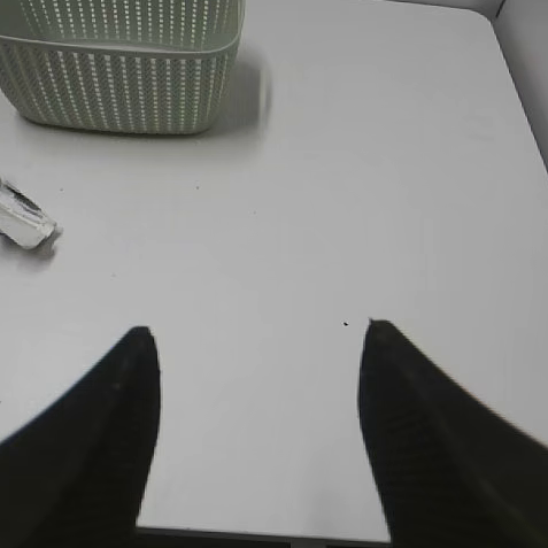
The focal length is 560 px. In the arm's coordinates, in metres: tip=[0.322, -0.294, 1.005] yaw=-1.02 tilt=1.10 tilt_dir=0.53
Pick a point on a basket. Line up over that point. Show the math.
Basket: at (107, 64)
Going straight down, the gripper lands: below the image
Gap right in the image ~ -0.101 m
Gap up in the image ~ 0.312 m
Image right, in the arm's axes = (cos(yaw), sin(yaw)) = (cos(-1.02), sin(-1.02)) = (0.523, -0.852)
Image up, in the arm's axes = (-sin(yaw), cos(yaw)) = (0.852, 0.523)
Move = gap right * image right + gap up * image up = -0.101 * (0.523, -0.852) + 0.312 * (0.852, 0.523) = (0.213, 0.249) m
New position = tip + move = (0.322, -0.294) + (0.213, 0.249) = (0.535, -0.045) m
Distance to move = sqrt(0.213**2 + 0.249**2) = 0.328 m
Already lined up (within 0.02 m)? 0.328 >= 0.02, so no
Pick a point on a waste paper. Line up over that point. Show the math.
Waste paper: at (9, 209)
Going straight down, the gripper lands: below the image
Gap right in the image ~ -0.167 m
Gap up in the image ~ 0.227 m
Image right, in the arm's axes = (cos(yaw), sin(yaw)) = (cos(-1.02), sin(-1.02)) = (0.523, -0.852)
Image up, in the arm's axes = (-sin(yaw), cos(yaw)) = (0.852, 0.523)
Move = gap right * image right + gap up * image up = -0.167 * (0.523, -0.852) + 0.227 * (0.852, 0.523) = (0.106, 0.261) m
New position = tip + move = (0.322, -0.294) + (0.106, 0.261) = (0.428, -0.033) m
Distance to move = sqrt(0.106**2 + 0.261**2) = 0.282 m
Already lined up (within 0.02 m)? 0.282 >= 0.02, so no
